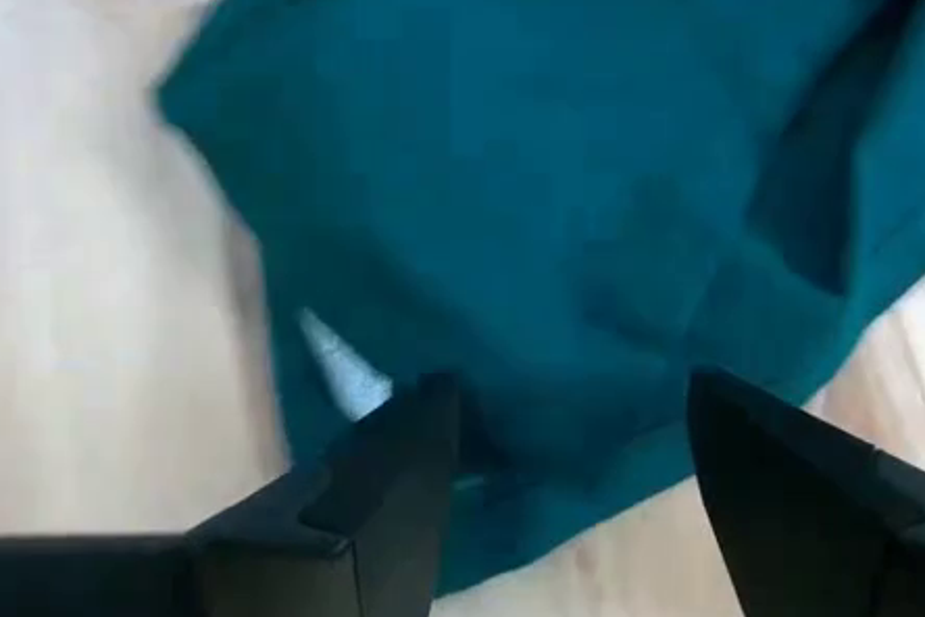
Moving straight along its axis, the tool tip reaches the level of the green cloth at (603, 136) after 39 millimetres.
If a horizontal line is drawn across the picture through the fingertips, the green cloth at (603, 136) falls above it.
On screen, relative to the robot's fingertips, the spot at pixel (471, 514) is lower.
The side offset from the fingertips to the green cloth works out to 6 millimetres to the right.
